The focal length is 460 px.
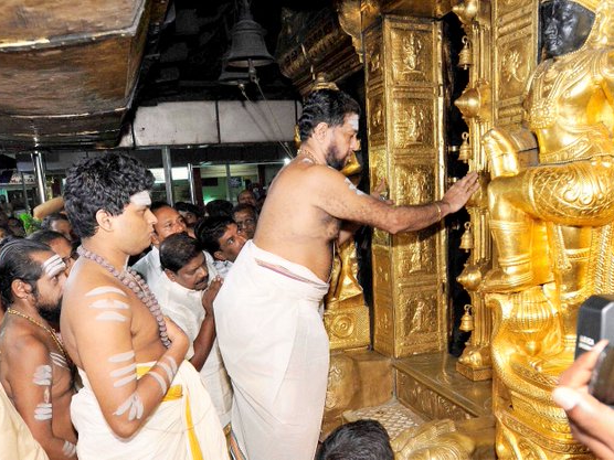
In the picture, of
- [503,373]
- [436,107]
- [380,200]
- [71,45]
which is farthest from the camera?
[436,107]

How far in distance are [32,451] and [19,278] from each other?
2.72 ft

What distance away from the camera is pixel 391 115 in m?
3.57

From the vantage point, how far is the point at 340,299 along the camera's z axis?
411cm

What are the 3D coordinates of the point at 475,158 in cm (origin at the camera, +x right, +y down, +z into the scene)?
(109, -47, 302)

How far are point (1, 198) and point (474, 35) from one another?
1793cm

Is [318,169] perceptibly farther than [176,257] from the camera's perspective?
No

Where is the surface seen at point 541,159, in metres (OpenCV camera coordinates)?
(1.07, -0.32, 2.12)

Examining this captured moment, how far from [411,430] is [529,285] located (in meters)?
0.97

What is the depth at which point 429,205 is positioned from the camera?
2565mm

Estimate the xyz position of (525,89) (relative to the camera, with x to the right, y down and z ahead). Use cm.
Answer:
(107, -69, 228)

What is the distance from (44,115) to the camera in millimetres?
3486

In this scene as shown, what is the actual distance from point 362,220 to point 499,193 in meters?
0.69

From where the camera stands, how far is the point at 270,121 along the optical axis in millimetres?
7812

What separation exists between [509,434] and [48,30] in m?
2.55

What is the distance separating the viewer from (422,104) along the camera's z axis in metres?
3.61

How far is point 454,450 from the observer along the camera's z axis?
7.41 feet

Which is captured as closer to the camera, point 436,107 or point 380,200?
point 380,200

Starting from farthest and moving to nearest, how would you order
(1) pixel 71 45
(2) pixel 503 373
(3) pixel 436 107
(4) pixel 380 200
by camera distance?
(3) pixel 436 107, (4) pixel 380 200, (2) pixel 503 373, (1) pixel 71 45

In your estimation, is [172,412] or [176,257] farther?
[176,257]

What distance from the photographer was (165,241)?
2.97m

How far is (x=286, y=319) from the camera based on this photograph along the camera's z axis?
2497mm

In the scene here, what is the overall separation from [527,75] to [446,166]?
139 cm
